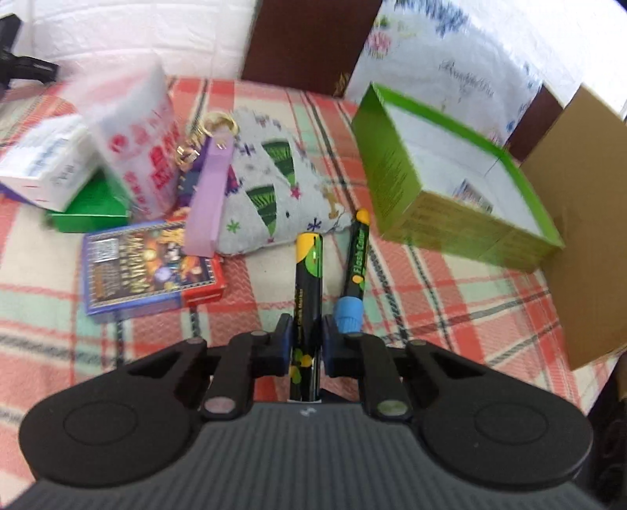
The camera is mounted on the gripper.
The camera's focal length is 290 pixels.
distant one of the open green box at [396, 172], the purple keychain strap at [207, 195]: The open green box
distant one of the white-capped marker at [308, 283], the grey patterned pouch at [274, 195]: The grey patterned pouch
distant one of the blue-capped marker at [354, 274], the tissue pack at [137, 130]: The blue-capped marker
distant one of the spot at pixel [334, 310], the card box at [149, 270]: The spot at pixel [334, 310]
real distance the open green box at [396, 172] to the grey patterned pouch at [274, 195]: 12 centimetres
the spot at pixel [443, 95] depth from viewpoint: 45 centimetres
